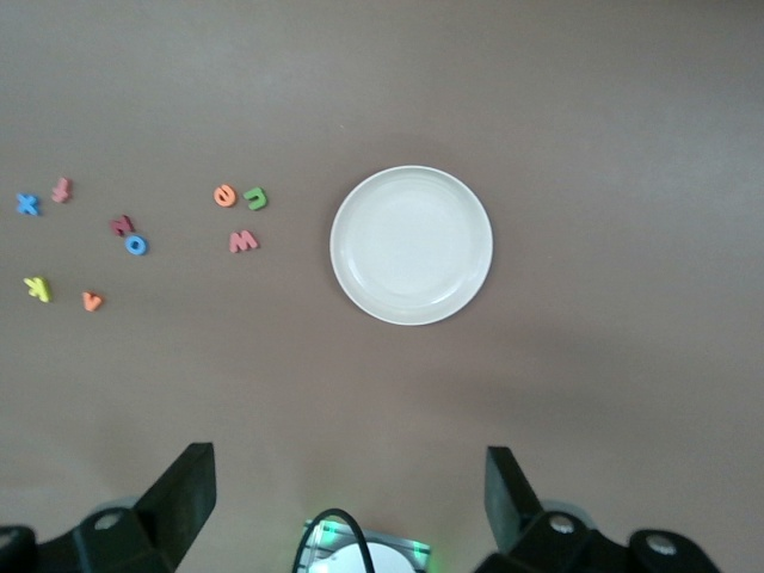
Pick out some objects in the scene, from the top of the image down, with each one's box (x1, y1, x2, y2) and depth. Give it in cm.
- white plate: [331, 166, 493, 325]; 58.7 cm
- colorful plastic letter: [53, 178, 70, 203]; 59.5 cm
- colorful plastic letter: [214, 185, 238, 208]; 58.5 cm
- colorful plastic letter: [244, 187, 267, 210]; 58.8 cm
- colorful plastic letter: [17, 193, 39, 216]; 60.0 cm
- colorful plastic letter: [110, 215, 134, 236]; 60.2 cm
- colorful plastic letter: [229, 230, 259, 253]; 60.0 cm
- colorful plastic letter: [125, 235, 148, 255]; 60.8 cm
- colorful plastic letter: [24, 276, 51, 303]; 62.5 cm
- colorful plastic letter: [82, 291, 104, 312]; 62.8 cm

